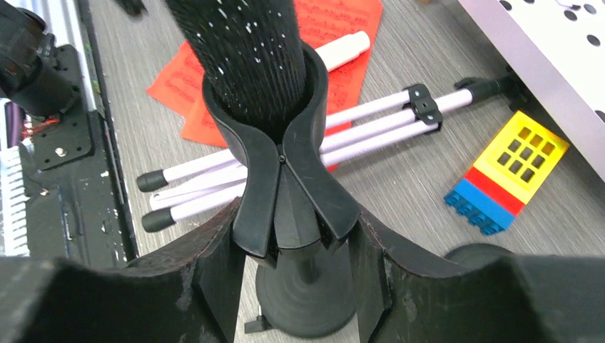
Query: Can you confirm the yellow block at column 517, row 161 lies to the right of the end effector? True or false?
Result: true
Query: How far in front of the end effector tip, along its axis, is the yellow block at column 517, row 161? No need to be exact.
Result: Approx. 141 millimetres.
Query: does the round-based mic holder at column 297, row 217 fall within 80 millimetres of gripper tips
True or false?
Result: true
